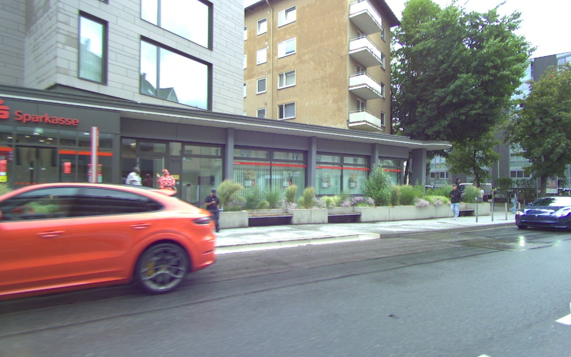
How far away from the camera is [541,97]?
23829 mm

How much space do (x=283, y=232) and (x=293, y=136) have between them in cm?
890

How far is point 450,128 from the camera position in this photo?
27.5 meters

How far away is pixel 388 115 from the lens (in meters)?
32.0

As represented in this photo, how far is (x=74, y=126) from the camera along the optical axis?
11.7 metres

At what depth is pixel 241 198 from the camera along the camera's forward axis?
1268cm

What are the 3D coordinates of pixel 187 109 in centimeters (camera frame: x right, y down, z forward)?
(-467, -316, 1479)

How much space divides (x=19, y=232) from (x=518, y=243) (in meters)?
11.1

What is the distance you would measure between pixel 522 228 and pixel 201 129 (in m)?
14.7

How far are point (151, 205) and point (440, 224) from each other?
1226cm

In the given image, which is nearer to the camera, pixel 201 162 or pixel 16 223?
pixel 16 223

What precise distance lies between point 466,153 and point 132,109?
3617 centimetres

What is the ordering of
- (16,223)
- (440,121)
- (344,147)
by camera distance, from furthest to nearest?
(440,121) > (344,147) > (16,223)

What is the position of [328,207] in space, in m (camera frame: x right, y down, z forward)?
(2.01, 1.31, 14.51)

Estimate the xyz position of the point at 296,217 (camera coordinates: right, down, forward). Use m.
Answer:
(0.46, 1.57, 12.95)

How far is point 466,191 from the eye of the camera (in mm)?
20820

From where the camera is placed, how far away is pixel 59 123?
37.6 feet

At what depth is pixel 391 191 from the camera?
54.5 feet

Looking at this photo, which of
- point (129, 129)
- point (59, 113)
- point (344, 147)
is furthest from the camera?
point (344, 147)

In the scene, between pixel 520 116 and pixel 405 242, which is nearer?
pixel 405 242

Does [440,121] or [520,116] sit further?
[520,116]

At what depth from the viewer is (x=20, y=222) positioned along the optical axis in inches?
152

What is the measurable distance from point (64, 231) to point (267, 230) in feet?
22.1
